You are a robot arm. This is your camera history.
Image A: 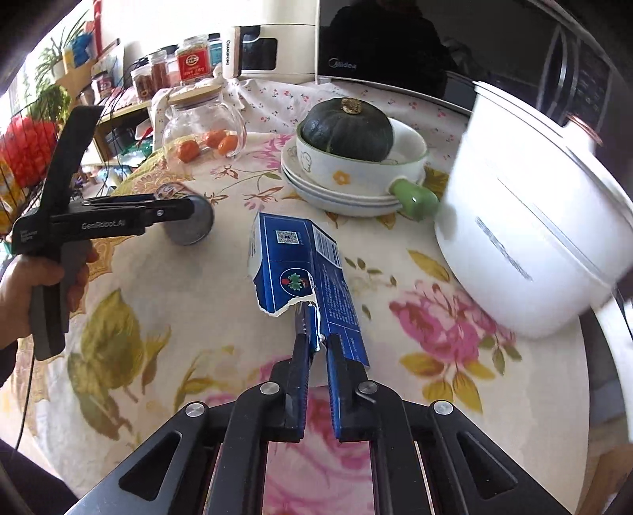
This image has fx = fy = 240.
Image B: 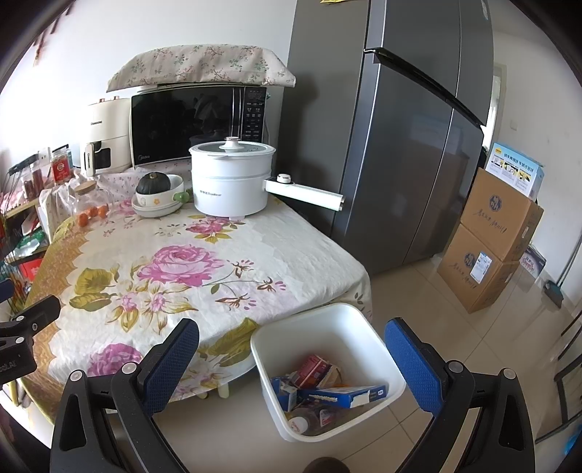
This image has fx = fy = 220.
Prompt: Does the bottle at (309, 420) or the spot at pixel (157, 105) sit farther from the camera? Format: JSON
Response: {"result": "spot at pixel (157, 105)"}

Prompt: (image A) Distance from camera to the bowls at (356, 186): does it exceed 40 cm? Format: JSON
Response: {"result": false}

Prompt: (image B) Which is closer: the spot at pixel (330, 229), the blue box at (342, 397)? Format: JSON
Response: {"result": "blue box at (342, 397)"}

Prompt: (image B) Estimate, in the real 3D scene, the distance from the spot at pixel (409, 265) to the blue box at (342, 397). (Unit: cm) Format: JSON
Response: {"result_cm": 90.0}

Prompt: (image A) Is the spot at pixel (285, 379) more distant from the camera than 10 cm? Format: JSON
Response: {"result": false}

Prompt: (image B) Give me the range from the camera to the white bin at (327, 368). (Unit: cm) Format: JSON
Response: {"result_cm": 45.8}

